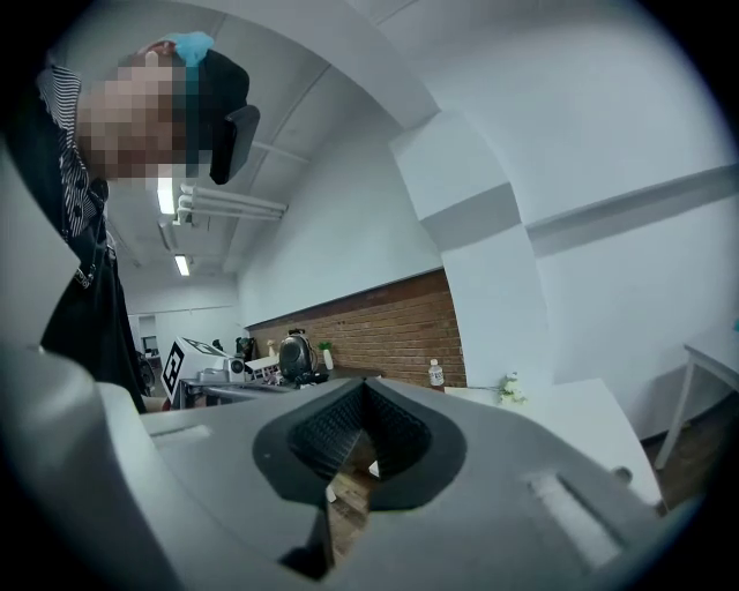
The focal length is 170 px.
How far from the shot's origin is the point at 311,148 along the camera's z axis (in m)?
1.548

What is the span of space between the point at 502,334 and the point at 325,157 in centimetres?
203.0

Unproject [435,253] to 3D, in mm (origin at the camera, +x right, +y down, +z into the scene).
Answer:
(381, -209, 895)

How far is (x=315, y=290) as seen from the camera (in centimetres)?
166.2

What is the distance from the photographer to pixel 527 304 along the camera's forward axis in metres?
0.577

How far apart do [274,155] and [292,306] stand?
175.9cm

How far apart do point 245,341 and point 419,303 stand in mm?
4405

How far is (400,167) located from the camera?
0.766 meters

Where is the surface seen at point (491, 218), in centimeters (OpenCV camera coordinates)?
(52.6, -30.6, 60.5)

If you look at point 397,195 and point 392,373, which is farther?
point 392,373

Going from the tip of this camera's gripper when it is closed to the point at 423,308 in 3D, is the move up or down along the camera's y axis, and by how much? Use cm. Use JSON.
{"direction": "down", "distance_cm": 5.9}

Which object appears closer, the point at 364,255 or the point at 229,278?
the point at 364,255

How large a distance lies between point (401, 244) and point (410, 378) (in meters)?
0.954

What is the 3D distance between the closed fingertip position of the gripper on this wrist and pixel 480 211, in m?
0.787

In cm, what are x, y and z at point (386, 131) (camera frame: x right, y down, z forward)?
(15.1, -118.4, 100.6)

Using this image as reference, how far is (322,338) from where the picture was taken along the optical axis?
6.209 ft

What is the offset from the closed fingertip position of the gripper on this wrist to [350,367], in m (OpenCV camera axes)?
(-0.139, 0.672, 1.469)

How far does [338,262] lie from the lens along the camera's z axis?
140.5cm

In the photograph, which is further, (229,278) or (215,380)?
(229,278)

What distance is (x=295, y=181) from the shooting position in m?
1.877

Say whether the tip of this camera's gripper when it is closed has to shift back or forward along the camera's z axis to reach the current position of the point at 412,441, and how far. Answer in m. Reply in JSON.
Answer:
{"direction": "back", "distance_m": 0.049}

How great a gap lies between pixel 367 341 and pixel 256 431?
145.4 cm

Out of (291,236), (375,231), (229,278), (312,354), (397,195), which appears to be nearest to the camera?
(397,195)

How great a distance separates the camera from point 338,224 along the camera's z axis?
137.8cm

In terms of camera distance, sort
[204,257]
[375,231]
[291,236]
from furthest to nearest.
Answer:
[204,257]
[291,236]
[375,231]

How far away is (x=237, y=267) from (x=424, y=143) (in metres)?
4.920

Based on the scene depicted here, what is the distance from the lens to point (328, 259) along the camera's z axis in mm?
1494
